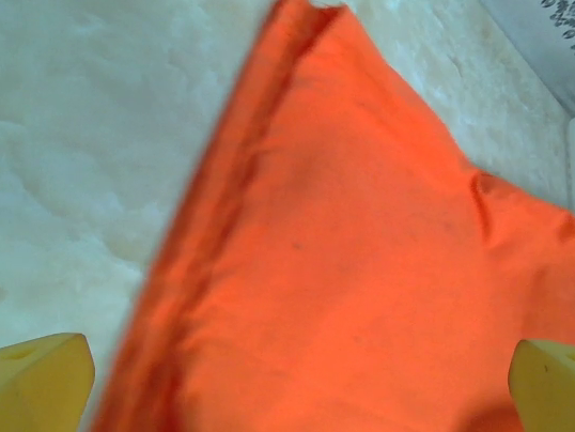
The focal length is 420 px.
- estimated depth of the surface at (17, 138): 17.4 cm
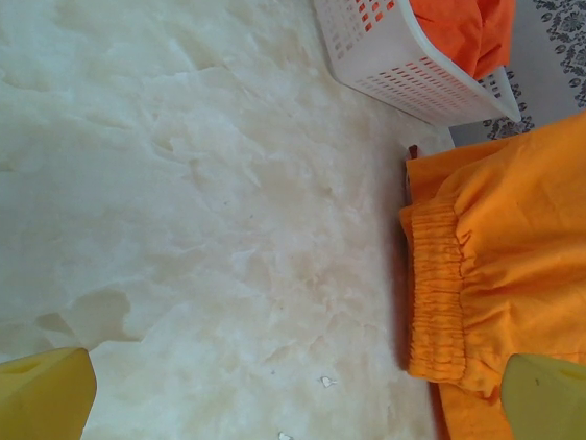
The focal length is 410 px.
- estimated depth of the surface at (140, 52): 25.1 cm
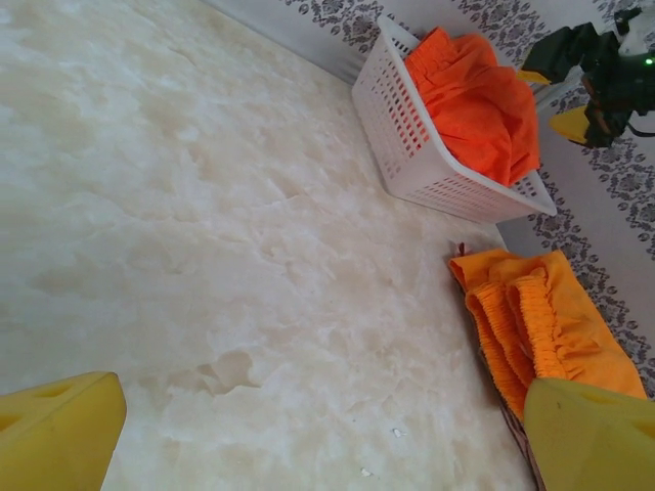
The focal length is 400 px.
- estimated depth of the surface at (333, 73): 61.0 cm
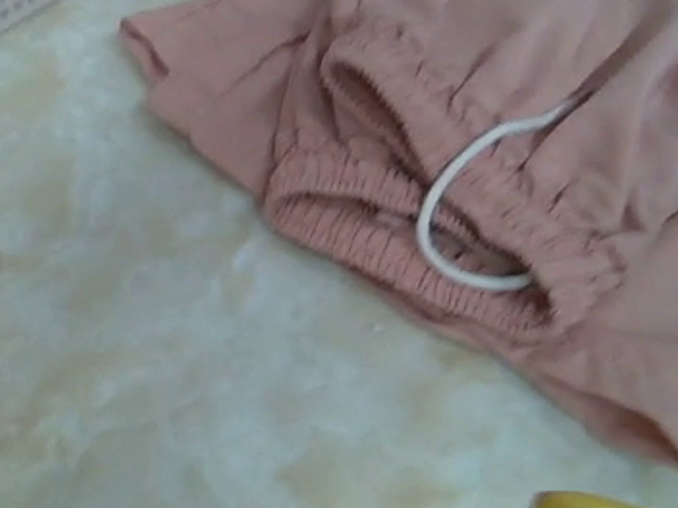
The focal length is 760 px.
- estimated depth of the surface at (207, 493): 28.9 cm
